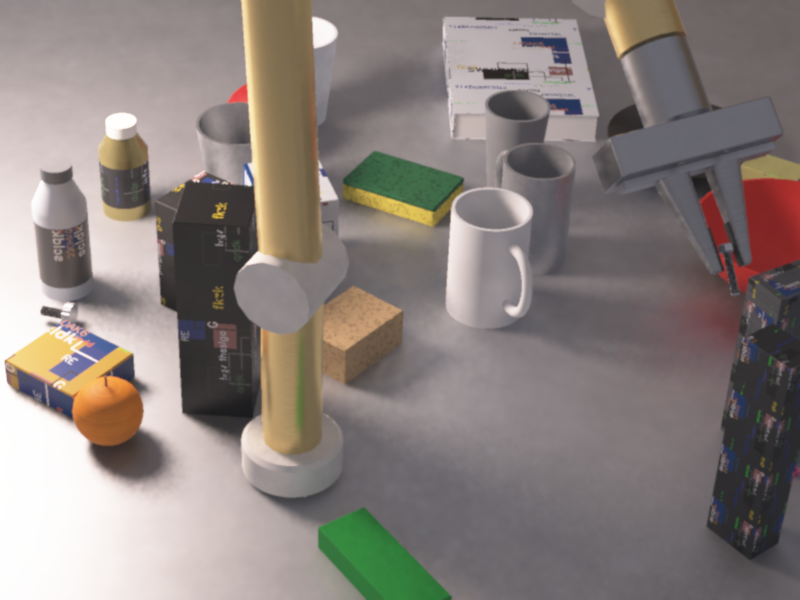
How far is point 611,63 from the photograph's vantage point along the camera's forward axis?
207.1cm

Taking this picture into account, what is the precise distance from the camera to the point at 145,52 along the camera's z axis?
2.052 meters

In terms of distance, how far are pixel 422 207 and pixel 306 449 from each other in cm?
41.8

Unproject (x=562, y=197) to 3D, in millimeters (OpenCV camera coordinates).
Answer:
(158, -100, 1654)

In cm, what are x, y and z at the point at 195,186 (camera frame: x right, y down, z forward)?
(-17.2, -9.5, 143.1)

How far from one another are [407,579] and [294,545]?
11.0cm

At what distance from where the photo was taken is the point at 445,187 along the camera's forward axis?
1.779 m

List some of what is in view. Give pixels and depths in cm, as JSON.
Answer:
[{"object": "box", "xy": [358, 333], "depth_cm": 154.3}, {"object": "sponge", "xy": [402, 188], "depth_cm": 177.5}]

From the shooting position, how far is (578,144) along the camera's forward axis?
1.910 m

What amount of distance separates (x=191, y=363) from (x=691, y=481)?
1.447 feet

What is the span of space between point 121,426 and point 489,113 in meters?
0.529

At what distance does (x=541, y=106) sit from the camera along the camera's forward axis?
1759 mm

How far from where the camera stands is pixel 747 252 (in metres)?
1.166

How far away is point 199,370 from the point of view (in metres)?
1.473

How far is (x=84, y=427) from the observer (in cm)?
143.8

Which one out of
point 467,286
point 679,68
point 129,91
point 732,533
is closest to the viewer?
point 679,68

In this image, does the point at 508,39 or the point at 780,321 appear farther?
the point at 508,39

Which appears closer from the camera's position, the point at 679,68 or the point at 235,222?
the point at 679,68
